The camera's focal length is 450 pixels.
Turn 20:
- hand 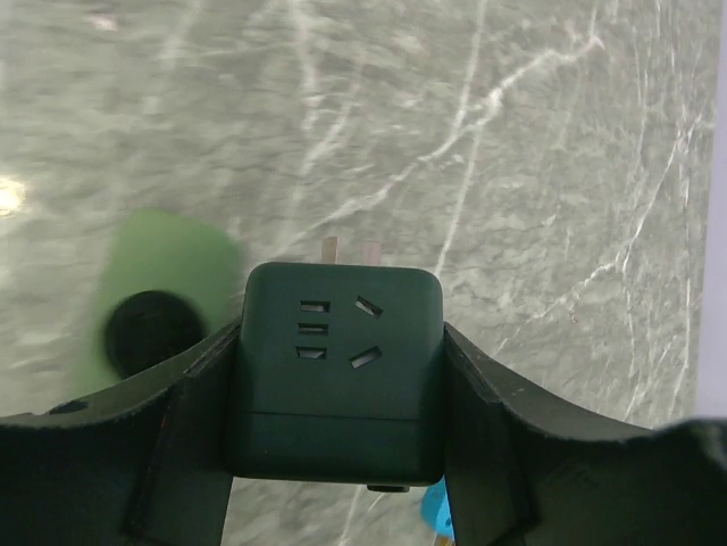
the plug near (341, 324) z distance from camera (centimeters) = 12.2
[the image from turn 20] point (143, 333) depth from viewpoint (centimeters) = 16.1
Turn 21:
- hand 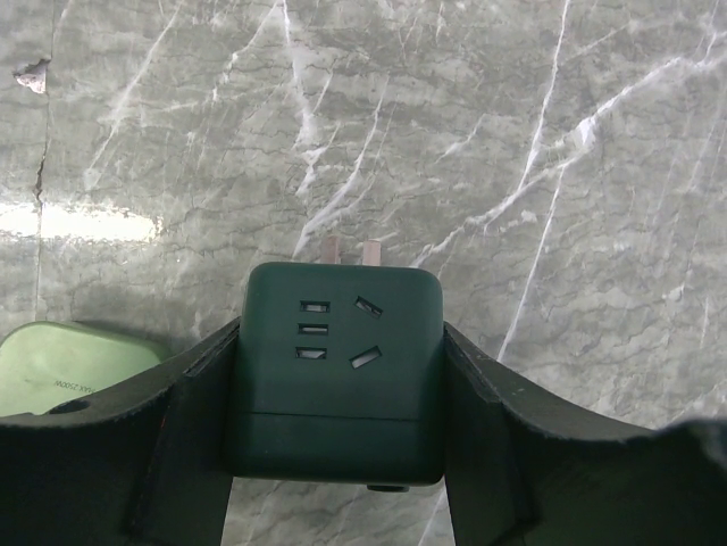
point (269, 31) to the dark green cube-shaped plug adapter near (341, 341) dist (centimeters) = 12.8
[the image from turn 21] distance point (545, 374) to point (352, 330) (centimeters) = 13.7
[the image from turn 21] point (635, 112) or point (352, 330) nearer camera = point (352, 330)
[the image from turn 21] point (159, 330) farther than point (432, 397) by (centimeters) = 4.5
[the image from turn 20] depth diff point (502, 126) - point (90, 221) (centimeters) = 13.0
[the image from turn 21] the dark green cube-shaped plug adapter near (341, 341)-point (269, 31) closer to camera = dark green cube-shaped plug adapter near (341, 341)
